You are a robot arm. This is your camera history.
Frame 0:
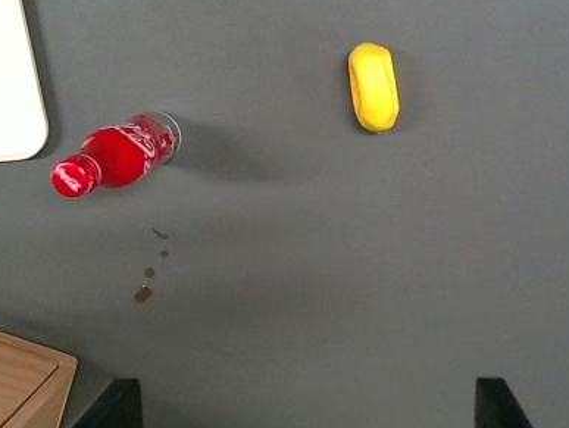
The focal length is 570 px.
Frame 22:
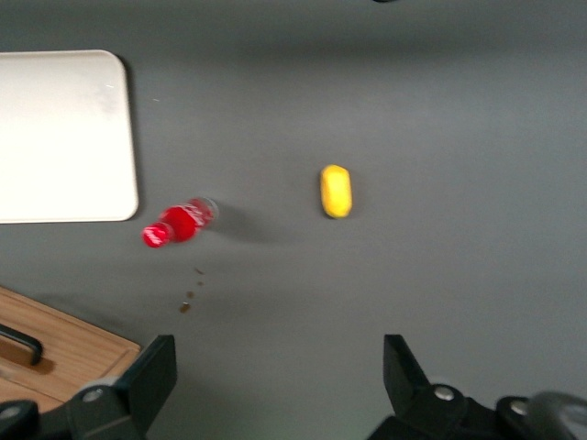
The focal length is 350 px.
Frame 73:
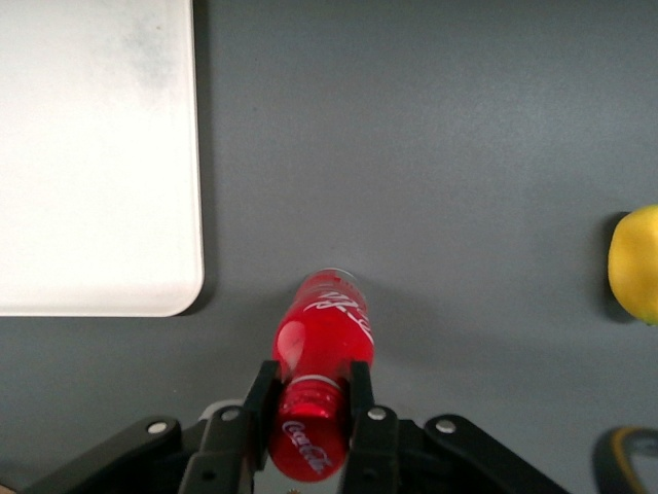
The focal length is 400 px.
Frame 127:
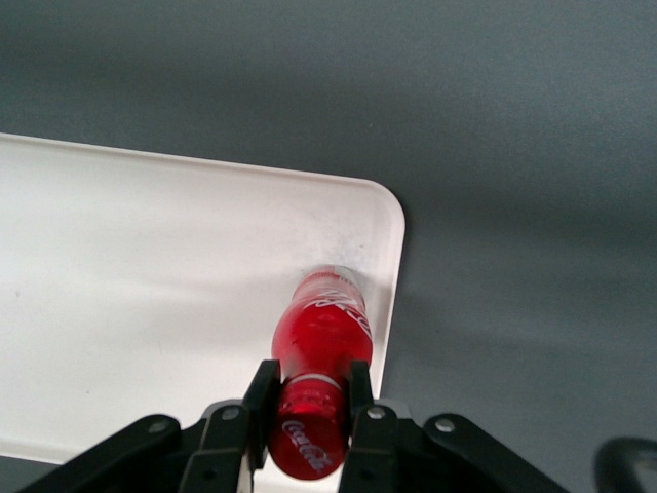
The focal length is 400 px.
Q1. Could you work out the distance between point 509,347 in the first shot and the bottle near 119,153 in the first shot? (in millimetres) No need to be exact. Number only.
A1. 457

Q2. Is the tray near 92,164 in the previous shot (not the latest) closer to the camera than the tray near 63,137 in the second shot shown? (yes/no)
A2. Yes

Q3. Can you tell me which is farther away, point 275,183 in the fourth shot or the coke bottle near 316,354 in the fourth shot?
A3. point 275,183 in the fourth shot

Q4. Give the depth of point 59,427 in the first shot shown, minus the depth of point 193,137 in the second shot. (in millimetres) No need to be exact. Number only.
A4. 118

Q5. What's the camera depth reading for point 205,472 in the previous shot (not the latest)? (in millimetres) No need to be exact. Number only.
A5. 78

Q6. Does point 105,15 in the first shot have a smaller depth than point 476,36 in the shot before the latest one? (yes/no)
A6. No

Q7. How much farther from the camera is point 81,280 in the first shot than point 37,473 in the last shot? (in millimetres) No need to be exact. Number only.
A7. 293

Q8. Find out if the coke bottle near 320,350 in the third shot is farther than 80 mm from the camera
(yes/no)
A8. Yes

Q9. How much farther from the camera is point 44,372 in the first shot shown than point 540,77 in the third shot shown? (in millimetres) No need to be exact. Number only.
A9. 342

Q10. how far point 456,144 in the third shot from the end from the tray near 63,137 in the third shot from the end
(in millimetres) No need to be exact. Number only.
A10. 636

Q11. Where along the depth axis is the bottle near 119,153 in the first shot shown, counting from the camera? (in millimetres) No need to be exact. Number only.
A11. 456

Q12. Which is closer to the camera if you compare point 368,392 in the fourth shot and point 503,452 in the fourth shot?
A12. point 503,452 in the fourth shot

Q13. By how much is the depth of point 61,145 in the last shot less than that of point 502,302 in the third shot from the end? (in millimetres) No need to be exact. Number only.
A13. 297

